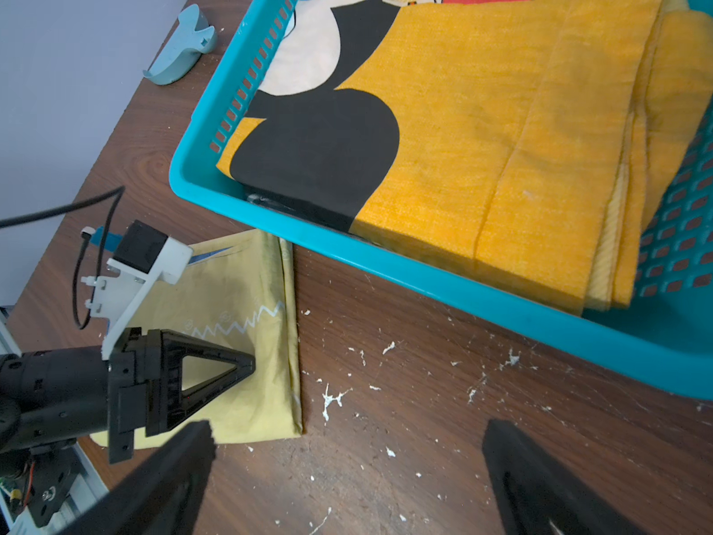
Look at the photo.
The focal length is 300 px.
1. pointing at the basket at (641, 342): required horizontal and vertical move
11.7 centimeters to the right, 1.4 centimeters up
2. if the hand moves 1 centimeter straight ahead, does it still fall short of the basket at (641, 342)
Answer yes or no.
Yes
